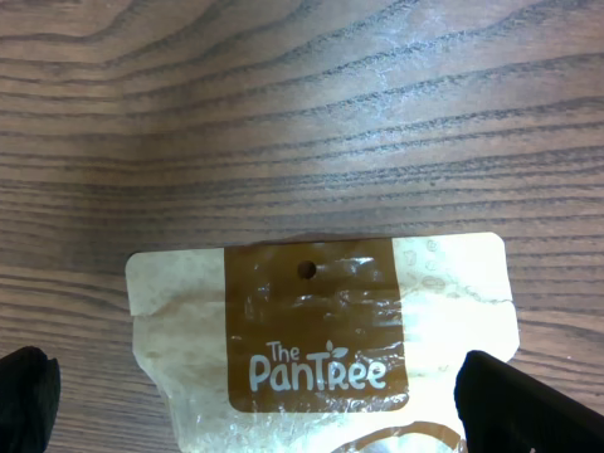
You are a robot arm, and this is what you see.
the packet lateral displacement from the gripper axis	Right by 24 mm
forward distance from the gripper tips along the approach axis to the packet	54 mm
